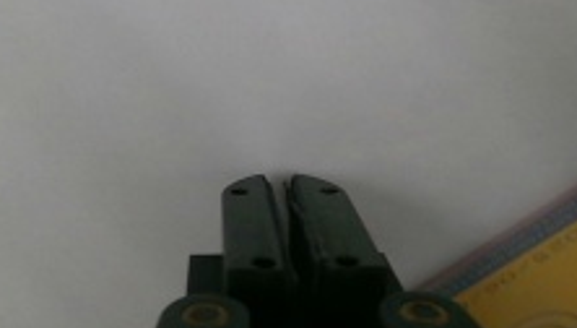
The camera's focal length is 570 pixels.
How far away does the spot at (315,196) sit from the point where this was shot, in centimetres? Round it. Estimated at 10 centimetres.
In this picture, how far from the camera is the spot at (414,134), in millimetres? It's roughly 127 millimetres from the lens.
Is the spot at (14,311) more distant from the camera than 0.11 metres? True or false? True.
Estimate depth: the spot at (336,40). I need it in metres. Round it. Maybe 0.12 metres.
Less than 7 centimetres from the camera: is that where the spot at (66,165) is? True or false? False.
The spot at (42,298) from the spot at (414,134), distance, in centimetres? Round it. My estimate is 10 centimetres.
